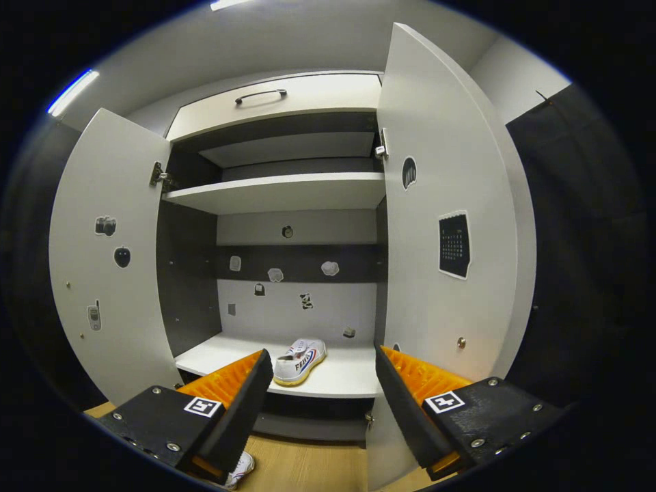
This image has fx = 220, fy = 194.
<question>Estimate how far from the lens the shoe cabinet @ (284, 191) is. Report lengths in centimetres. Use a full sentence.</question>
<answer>In this image, the depth of the shoe cabinet @ (284, 191) is roughly 42.9 centimetres.</answer>
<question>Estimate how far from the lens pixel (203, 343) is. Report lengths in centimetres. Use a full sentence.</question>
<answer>In this image, the depth of pixel (203, 343) is roughly 51.9 centimetres.</answer>
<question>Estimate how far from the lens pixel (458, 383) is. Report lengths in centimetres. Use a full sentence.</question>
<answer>In this image, the depth of pixel (458, 383) is roughly 7.6 centimetres.</answer>
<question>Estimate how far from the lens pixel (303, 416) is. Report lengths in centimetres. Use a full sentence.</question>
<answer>In this image, the depth of pixel (303, 416) is roughly 43.4 centimetres.</answer>
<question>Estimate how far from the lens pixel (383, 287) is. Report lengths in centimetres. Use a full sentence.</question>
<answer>In this image, the depth of pixel (383, 287) is roughly 50.8 centimetres.</answer>
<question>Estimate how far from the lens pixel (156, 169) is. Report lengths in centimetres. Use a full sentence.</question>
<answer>In this image, the depth of pixel (156, 169) is roughly 35.3 centimetres.</answer>
